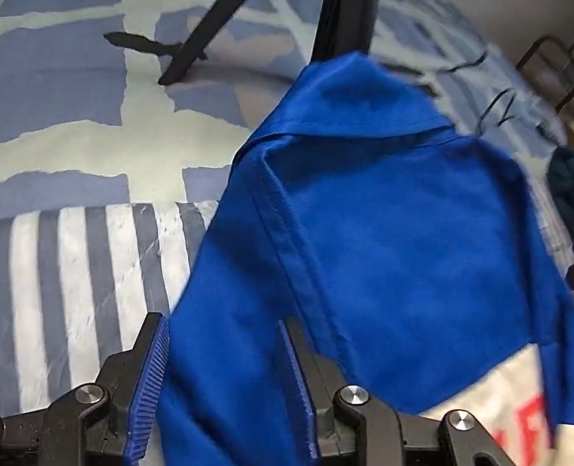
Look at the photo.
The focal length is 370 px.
Input: the depth at the surface at (509,366)?
[A] 444 millimeters
[B] 204 millimeters
[C] 967 millimeters
[D] 2103 millimeters
Output: B
Input: Need the farther of the surface at (222,94) and the surface at (432,342) from the camera.
[A] the surface at (222,94)
[B] the surface at (432,342)
Output: A
Input: Which sits closer to the camera, the surface at (428,241) or the surface at (225,256), in this frame?
[A] the surface at (225,256)
[B] the surface at (428,241)
Output: A
Input: How far is the surface at (225,256) away from the surface at (509,366)?
[A] 349 millimeters
[B] 202 millimeters
Output: B
Input: Need to know if the surface at (392,257) is further from the camera than the surface at (250,120).
[A] No
[B] Yes
Output: A
